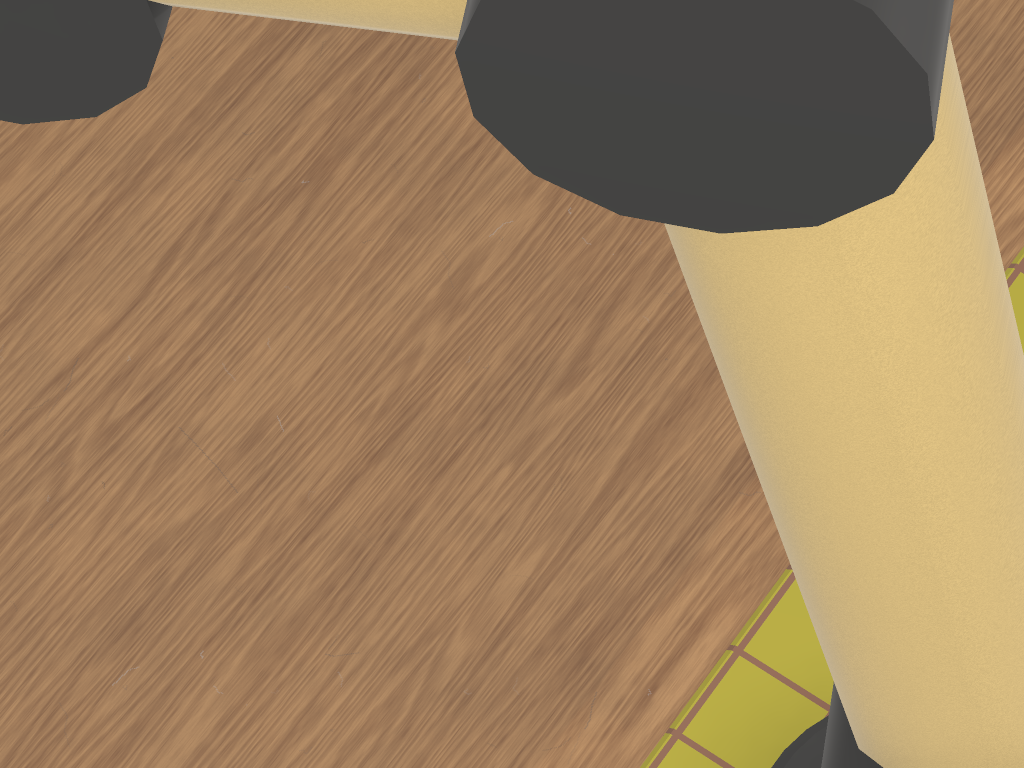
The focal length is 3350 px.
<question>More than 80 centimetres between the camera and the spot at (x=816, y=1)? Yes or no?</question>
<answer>no</answer>
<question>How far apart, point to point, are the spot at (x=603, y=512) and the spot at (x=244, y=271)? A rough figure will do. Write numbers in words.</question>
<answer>twenty-seven centimetres</answer>
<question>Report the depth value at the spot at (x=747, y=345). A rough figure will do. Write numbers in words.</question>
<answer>seventy-nine centimetres</answer>
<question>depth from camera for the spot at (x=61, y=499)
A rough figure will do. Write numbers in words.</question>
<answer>one hundred ninety-eight centimetres</answer>
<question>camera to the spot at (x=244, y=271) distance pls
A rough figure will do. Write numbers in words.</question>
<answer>two hundred seven centimetres</answer>
